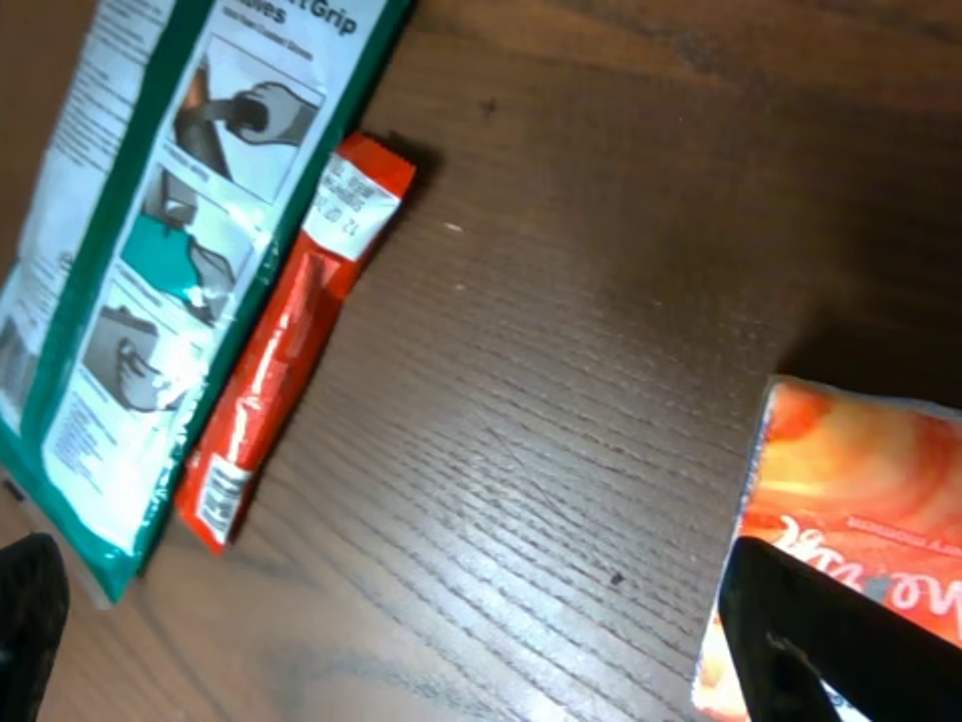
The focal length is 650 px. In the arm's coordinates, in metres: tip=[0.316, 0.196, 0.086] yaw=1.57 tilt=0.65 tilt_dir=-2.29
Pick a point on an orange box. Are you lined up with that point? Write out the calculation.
Orange box: at (888, 494)
Going straight down, the gripper lands at: (563, 480)
Offset right in the picture ≈ 0.068 m
Offset up in the picture ≈ 0.010 m (measured parallel to the ground, though from here the point appears below the landing spot)
Picture right, in the arm's axes = (cos(yaw), sin(yaw)) = (cos(1.57), sin(1.57)) = (0.001, 1.000)
Picture up, in the arm's axes = (-sin(yaw), cos(yaw)) = (-1.000, 0.001)
Move = offset right * picture right + offset up * picture up = 0.068 * (0.001, 1.000) + 0.010 * (-1.000, 0.001) = (-0.010, 0.068) m
Target = tip + move = (0.316, 0.196) + (-0.010, 0.068) = (0.306, 0.264) m
Length of the move = sqrt((-0.010)^2 + 0.068^2) = 0.069 m
Lined up (within 0.02 m)? 0.069 >= 0.02, so no
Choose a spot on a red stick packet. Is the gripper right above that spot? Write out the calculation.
Red stick packet: at (367, 177)
Going straight down, the gripper lands at: (563, 480)
Offset right in the picture ≈ -0.056 m
Offset up in the picture ≈ 0.088 m
Picture right, in the arm's axes = (cos(yaw), sin(yaw)) = (cos(1.57), sin(1.57)) = (0.001, 1.000)
Picture up, in the arm's axes = (-sin(yaw), cos(yaw)) = (-1.000, 0.001)
Move = offset right * picture right + offset up * picture up = -0.056 * (0.001, 1.000) + 0.088 * (-1.000, 0.001) = (-0.088, -0.056) m
Target = tip + move = (0.316, 0.196) + (-0.088, -0.056) = (0.228, 0.140) m
Length of the move = sqrt((-0.088)^2 + (-0.056)^2) = 0.104 m
Lined up (within 0.02 m)? 0.104 >= 0.02, so no
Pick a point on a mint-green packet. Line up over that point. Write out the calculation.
Mint-green packet: at (221, 83)
Going straight down, the gripper lands at: (563, 480)
Offset right in the picture ≈ -0.110 m
Offset up in the picture ≈ 0.124 m
Picture right, in the arm's axes = (cos(yaw), sin(yaw)) = (cos(1.57), sin(1.57)) = (0.001, 1.000)
Picture up, in the arm's axes = (-sin(yaw), cos(yaw)) = (-1.000, 0.001)
Move = offset right * picture right + offset up * picture up = -0.110 * (0.001, 1.000) + 0.124 * (-1.000, 0.001) = (-0.124, -0.110) m
Target = tip + move = (0.316, 0.196) + (-0.124, -0.110) = (0.192, 0.086) m
Length of the move = sqrt((-0.124)^2 + (-0.110)^2) = 0.166 m
Lined up before the move (within 0.02 m)? 0.166 >= 0.02, so no
